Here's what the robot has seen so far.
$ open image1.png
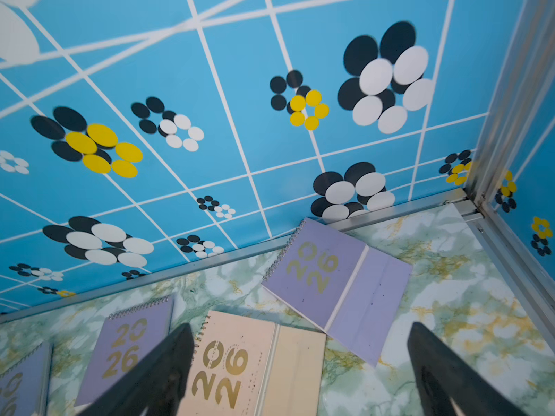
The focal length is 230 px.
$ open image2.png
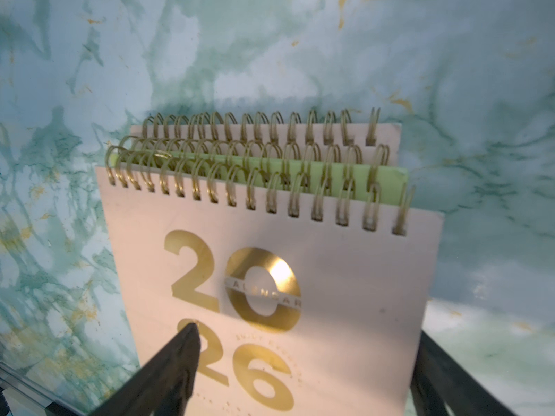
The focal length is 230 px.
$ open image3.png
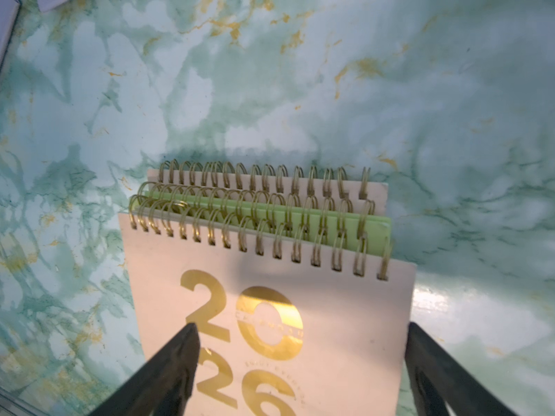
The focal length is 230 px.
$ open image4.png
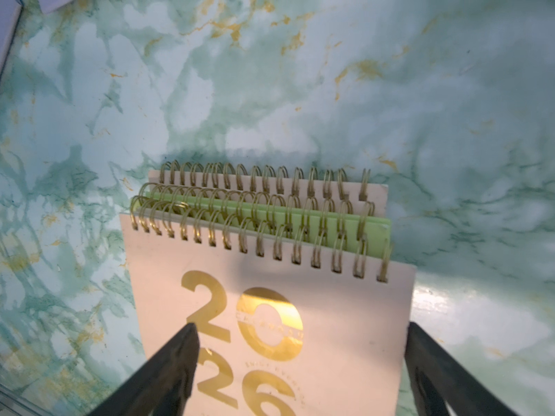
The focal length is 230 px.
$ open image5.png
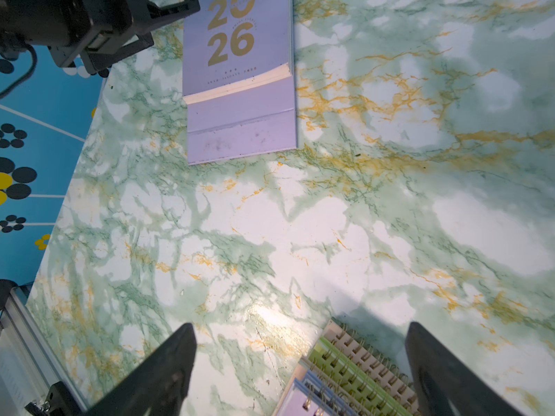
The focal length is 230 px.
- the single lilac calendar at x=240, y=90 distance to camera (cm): 28.2
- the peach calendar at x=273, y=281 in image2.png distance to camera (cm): 9.2
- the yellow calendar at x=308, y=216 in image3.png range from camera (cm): 10.3
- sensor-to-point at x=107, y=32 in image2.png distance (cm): 15.2
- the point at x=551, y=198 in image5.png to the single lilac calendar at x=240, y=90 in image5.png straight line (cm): 30.4
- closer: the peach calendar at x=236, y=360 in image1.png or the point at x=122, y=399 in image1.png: point at x=122, y=399 in image1.png
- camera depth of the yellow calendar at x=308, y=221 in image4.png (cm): 10.3
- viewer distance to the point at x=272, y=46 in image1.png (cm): 25.7
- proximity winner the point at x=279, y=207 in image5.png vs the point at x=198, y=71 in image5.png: point at x=279, y=207 in image5.png
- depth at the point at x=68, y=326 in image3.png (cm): 28.2
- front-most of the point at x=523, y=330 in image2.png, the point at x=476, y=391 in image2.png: point at x=476, y=391 in image2.png
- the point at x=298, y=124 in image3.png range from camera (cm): 12.4
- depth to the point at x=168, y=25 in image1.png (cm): 24.2
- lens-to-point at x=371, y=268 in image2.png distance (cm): 7.3
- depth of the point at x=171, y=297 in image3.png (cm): 13.3
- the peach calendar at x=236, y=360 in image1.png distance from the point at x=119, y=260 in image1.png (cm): 33.9
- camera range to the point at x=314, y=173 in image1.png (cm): 39.5
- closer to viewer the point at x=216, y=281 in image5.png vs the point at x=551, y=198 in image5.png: point at x=551, y=198 in image5.png
